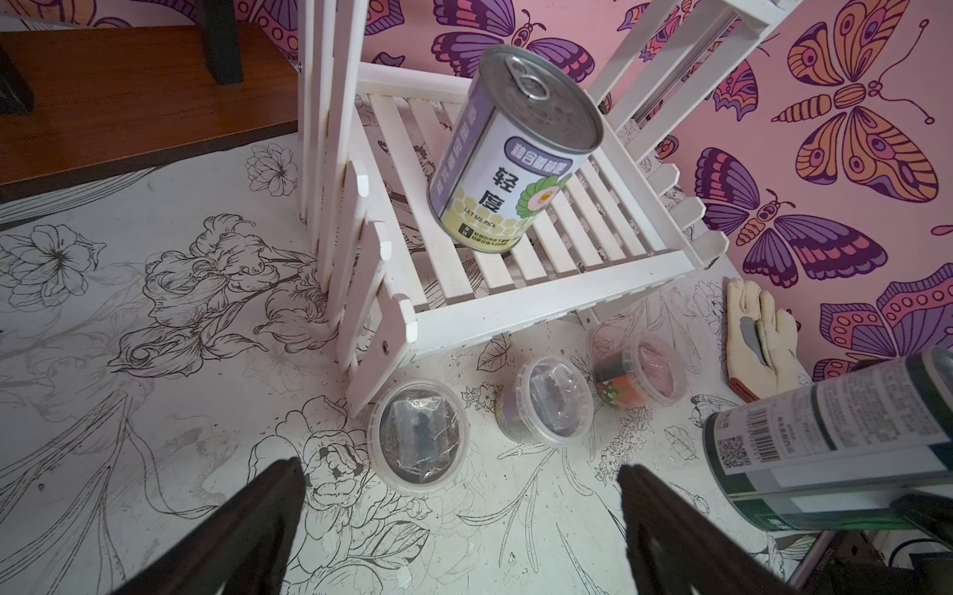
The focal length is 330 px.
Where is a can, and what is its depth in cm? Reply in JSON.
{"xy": [527, 133], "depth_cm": 15.3}
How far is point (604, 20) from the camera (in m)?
0.562
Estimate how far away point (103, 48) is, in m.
0.310
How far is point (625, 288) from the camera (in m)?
0.245
